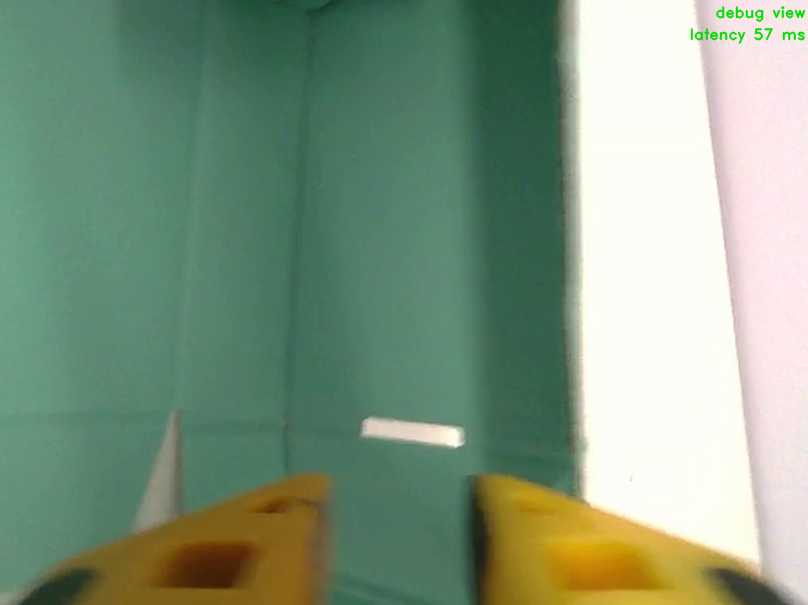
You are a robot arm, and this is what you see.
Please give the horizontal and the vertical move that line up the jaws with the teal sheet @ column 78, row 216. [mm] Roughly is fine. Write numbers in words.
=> Left: eighty-five millimetres, up: seventeen millimetres.
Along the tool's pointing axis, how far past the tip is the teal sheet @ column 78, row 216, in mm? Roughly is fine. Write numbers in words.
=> Eighty-three millimetres.
